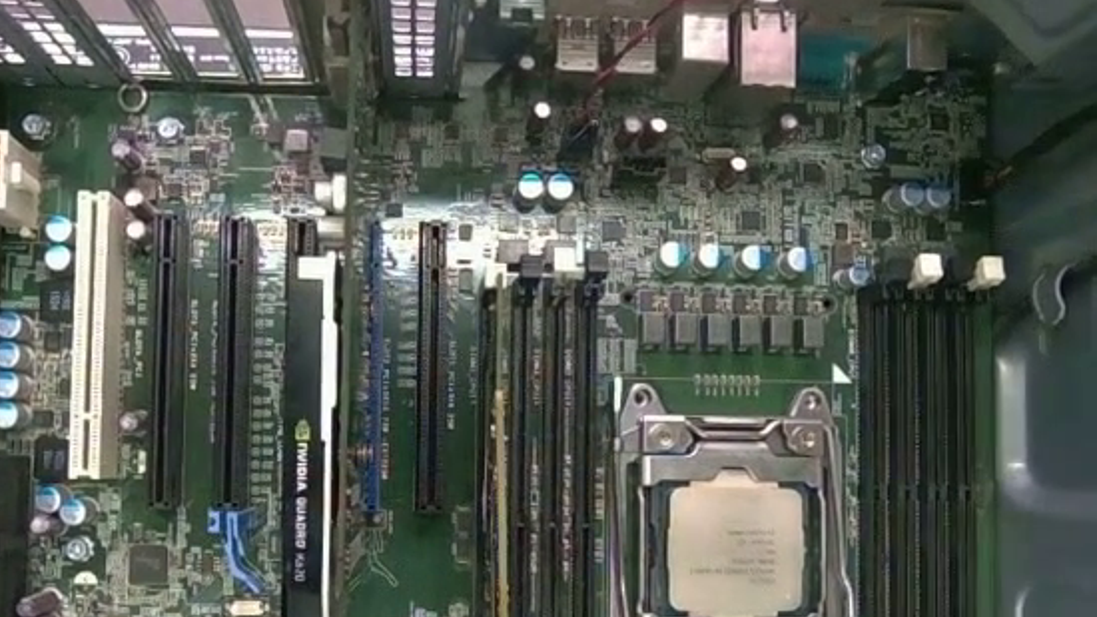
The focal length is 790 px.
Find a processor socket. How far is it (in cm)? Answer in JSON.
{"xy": [729, 546], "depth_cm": 24.5}
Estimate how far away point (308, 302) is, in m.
0.180
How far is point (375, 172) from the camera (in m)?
0.252
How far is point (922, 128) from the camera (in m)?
0.261
